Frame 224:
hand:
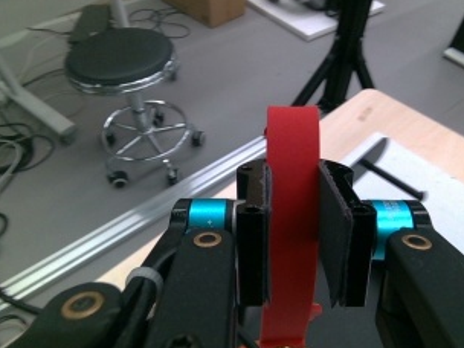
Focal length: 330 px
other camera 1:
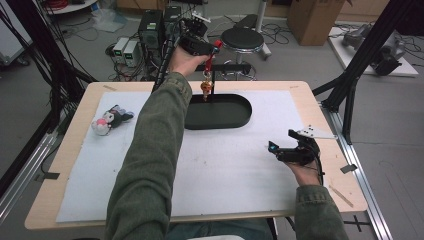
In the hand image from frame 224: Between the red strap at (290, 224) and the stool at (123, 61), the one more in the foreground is the red strap.
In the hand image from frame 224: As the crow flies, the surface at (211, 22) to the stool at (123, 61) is 1181mm.
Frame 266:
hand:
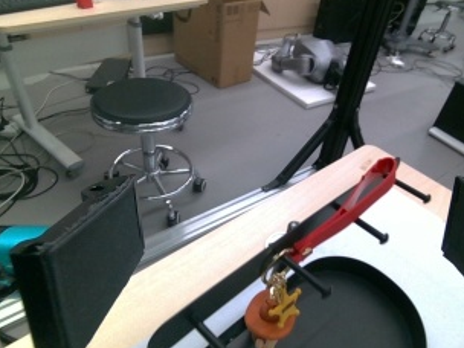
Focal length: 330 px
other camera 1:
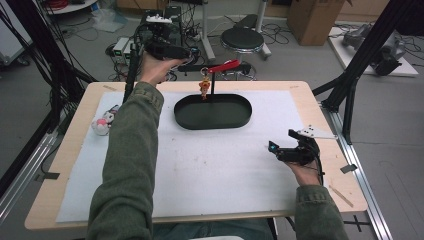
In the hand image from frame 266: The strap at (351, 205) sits 225mm from the camera.
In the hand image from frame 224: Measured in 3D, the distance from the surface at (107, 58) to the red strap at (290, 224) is 992mm.
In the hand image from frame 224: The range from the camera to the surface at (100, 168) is 1297mm.
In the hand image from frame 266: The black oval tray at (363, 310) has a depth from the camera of 376mm.
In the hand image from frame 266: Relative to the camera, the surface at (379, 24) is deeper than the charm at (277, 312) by 868mm.
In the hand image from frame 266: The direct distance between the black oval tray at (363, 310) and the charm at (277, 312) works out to 204mm.
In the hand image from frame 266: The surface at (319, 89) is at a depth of 2191mm.
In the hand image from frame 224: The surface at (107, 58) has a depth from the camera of 958mm.
